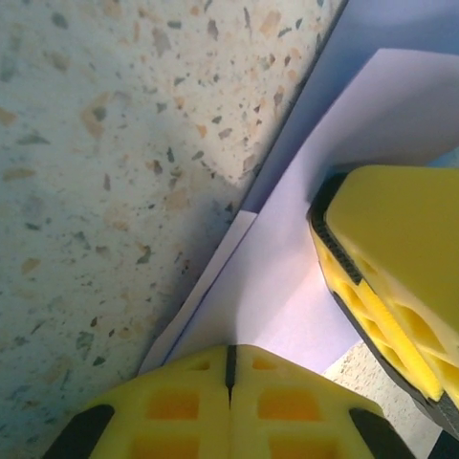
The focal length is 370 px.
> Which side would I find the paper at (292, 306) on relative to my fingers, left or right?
right
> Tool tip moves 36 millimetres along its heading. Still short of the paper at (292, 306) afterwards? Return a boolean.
False
